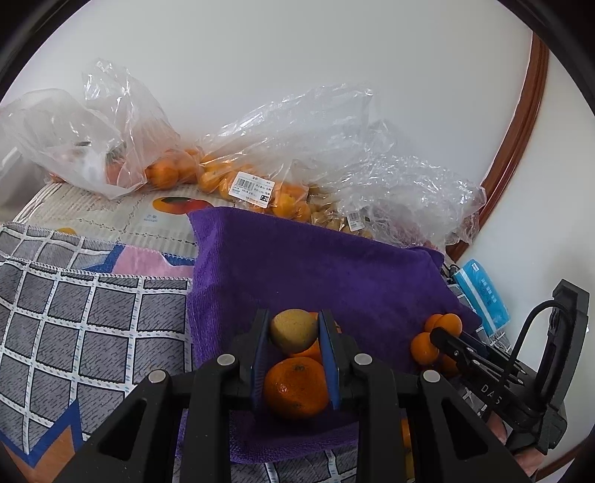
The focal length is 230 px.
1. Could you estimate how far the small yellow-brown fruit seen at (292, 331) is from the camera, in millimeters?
103
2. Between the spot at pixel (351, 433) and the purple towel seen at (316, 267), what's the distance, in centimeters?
17.9
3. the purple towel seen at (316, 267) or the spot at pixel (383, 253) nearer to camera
purple towel seen at (316, 267)
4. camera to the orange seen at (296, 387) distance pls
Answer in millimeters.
105
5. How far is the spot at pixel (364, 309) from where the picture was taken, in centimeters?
23.1
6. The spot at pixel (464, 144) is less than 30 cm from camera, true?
No
